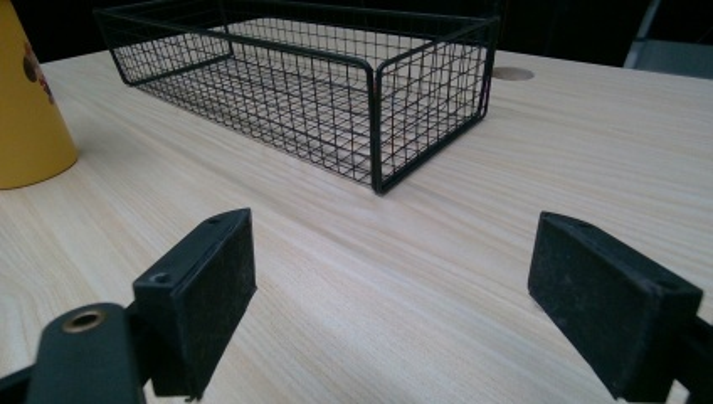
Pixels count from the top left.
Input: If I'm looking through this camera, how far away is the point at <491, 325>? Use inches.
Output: About 5.8 in.
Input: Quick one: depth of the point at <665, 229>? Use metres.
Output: About 0.188 m.
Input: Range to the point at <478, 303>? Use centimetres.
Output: About 15.6 cm.
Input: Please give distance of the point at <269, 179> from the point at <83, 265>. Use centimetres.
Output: About 11.2 cm.
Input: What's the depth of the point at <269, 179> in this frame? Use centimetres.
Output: About 24.5 cm.
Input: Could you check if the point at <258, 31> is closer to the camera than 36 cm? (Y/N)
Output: N.
